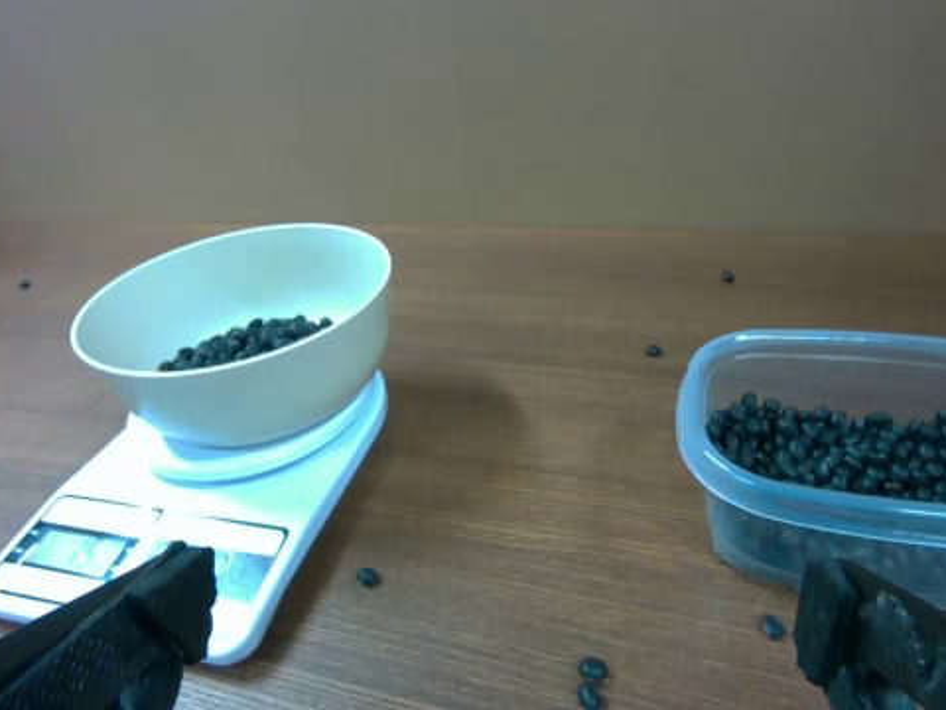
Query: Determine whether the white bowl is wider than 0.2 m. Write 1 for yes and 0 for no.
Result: 0
